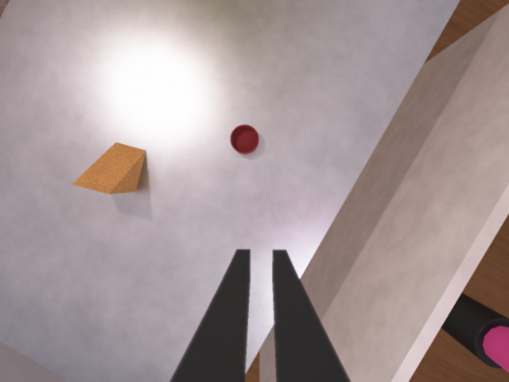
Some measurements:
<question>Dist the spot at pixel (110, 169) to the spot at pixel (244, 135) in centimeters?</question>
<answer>23.0</answer>
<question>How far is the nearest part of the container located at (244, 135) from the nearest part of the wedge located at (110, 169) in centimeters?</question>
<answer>15.6</answer>
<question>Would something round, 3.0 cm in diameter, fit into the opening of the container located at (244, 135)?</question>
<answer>yep</answer>
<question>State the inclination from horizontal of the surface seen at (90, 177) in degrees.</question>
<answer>53</answer>
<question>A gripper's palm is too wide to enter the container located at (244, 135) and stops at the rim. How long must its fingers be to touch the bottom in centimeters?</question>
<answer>1.7</answer>
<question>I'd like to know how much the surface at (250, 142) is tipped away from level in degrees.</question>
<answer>0</answer>
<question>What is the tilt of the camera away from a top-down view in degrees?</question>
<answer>2</answer>
